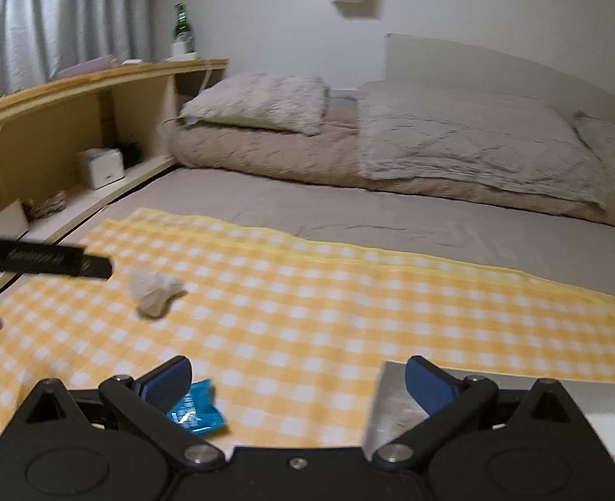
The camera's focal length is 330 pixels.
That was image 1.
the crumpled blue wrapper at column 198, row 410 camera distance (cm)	26.8
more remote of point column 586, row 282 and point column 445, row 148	point column 445, row 148
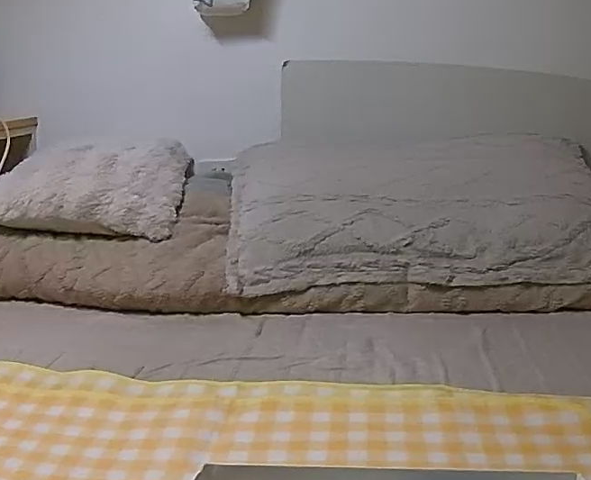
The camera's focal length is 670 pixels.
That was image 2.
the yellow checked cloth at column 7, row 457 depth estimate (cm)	63.8
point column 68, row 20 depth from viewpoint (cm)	143.0
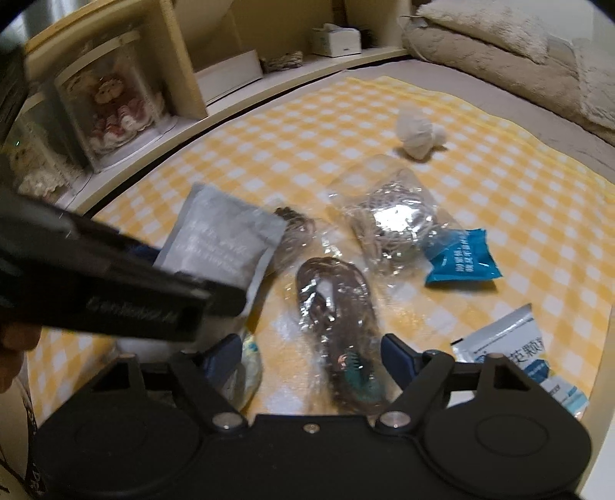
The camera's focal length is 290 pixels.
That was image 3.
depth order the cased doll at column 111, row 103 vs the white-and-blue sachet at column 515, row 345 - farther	cased doll
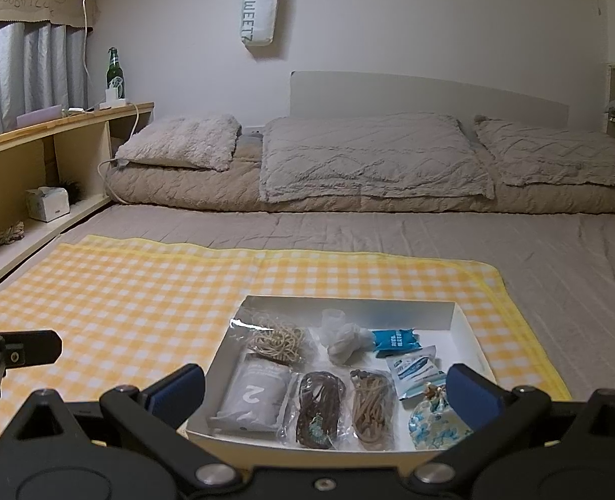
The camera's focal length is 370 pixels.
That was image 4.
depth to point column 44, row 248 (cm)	78.4
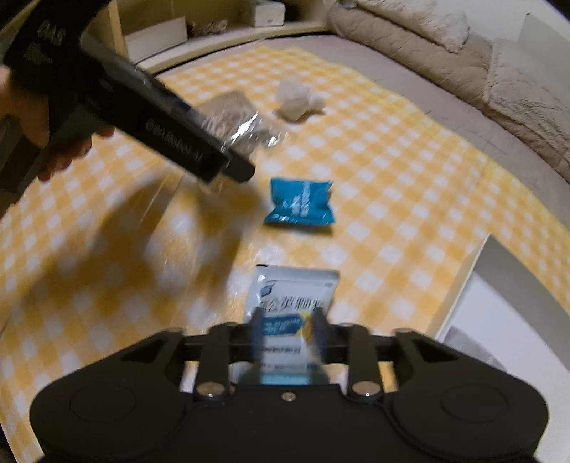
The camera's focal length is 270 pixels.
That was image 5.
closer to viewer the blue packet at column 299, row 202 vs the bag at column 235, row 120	bag
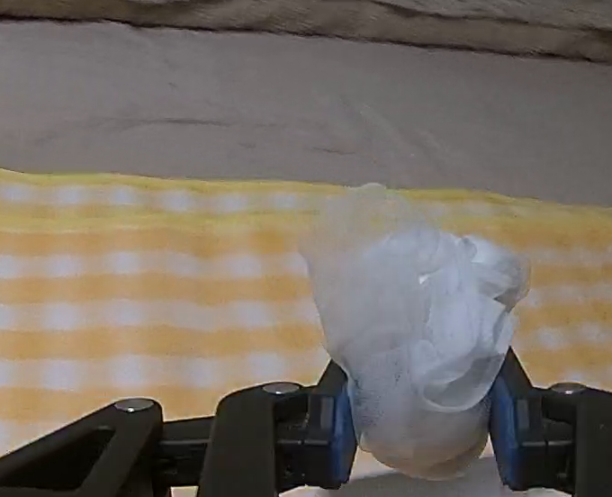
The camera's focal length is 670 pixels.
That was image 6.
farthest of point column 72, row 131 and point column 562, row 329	point column 72, row 131
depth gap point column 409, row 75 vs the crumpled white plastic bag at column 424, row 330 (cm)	58.7
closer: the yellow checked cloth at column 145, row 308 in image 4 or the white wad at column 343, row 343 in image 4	white wad
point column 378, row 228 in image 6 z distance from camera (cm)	13.8
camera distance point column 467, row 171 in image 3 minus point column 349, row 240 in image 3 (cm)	5.5
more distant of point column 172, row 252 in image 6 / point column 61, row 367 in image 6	point column 172, row 252 in image 6
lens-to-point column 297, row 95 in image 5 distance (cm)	31.6
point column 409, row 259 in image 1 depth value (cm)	50.2
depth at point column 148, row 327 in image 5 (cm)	18.0
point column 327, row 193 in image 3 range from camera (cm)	28.8
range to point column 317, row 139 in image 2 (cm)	142.7
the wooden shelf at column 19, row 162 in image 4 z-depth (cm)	90.9
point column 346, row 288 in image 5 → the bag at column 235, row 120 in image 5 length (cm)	16.3
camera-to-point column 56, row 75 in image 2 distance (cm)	146.1
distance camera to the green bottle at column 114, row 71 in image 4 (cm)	124.9
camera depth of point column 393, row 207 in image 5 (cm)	27.8
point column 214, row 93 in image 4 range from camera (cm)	134.9
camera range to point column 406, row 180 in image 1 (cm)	74.1
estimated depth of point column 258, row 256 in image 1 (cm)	51.4
